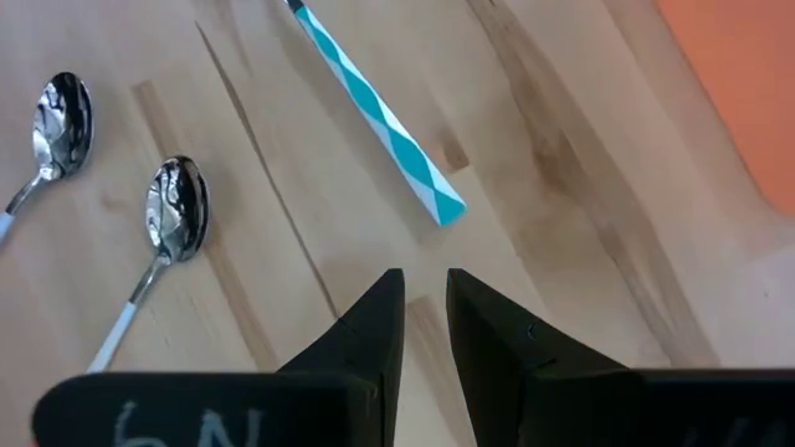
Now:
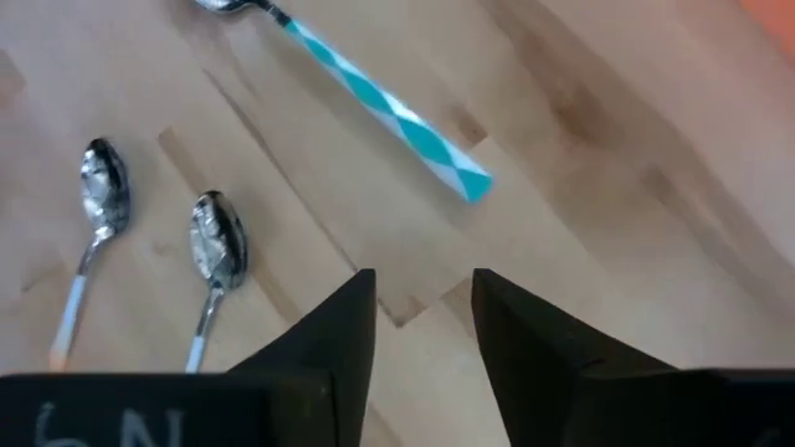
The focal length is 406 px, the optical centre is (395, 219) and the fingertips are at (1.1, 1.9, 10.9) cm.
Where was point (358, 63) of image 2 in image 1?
[360, 65]
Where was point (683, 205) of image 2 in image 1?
[631, 269]
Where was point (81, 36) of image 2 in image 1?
out of view
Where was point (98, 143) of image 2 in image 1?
[66, 78]
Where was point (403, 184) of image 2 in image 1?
[379, 193]
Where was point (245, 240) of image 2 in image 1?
[206, 214]
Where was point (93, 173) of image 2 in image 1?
[52, 107]
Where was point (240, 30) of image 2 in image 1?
[247, 1]
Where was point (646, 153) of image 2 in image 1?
[608, 214]
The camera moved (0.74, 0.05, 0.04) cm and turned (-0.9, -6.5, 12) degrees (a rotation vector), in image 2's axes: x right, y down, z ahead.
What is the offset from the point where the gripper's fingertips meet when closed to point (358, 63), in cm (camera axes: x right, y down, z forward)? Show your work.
Same point in image 1: (360, 65)
Lens distortion: small
Without the rotation = (360, 65) rotated by (0.9, 6.5, -12) degrees = (374, 65)
Parallax in x = 374 - 358 = 16 px
Pixels from centre = 374 - 395 = -21 px
Depth = (focal length × move right - pixels from centre × move ahead) / parallax = (406 × 0.74 - (-21) × 0.04) / 16 = (300.44 - (-0.84)) / 16 = 301.28 / 16 = 18.8 cm
Right of the camera = (x - centre x) × depth / focal length = (358 - 395) × 18.8 / 406 = -1.7 cm
Down from the camera = (y - centre y) × depth / focal length = (63 - 219) × 18.8 / 406 = -7.2 cm
Offset = (right, down, depth) - fingertips = (-1.7, -7.2, 18.8) - (1.1, 1.9, 10.9) = (-2.8, -9.1, 7.9) cm
Would closing now pinch that exact spot? no
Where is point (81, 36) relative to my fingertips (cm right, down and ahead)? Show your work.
Same point in image 1: out of view, so can't triangulate
Depth by eye ≈ 21.9 cm
Right of the camera ≈ -17.2 cm
Down from the camera ≈ -10.0 cm
Offset = (right, down, depth) - fingertips = (-17.2, -10.0, 21.9) - (1.1, 1.9, 10.9) = (-18.3, -11.9, 11.0) cm
Would closing now pinch that exact spot? no
